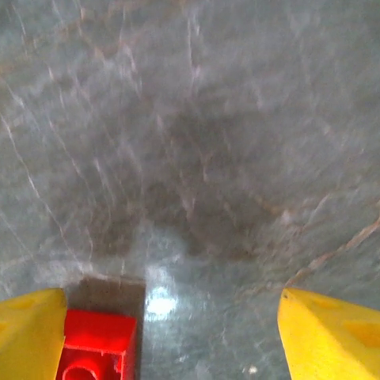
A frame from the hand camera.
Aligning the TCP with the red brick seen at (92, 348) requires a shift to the left.
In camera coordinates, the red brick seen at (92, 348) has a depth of 105 mm.
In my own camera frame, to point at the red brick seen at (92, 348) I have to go down.
